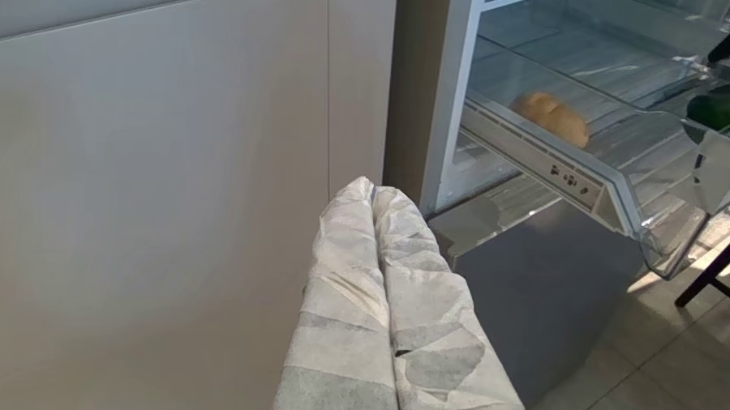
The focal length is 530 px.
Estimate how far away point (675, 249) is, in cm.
46.6
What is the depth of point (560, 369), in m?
1.20
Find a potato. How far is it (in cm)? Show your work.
Location: (536, 104)
Edge pixels: (521, 96), (588, 135)
Span in pixels = sqrt((588 - 521)**2 + (135 - 96)**2) = 78 px
Actual span ~ 8.2 cm
Depth = focal length * actual span / span in pixels = 530 * 8.2 / 78 = 55.7 cm
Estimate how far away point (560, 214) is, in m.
0.67
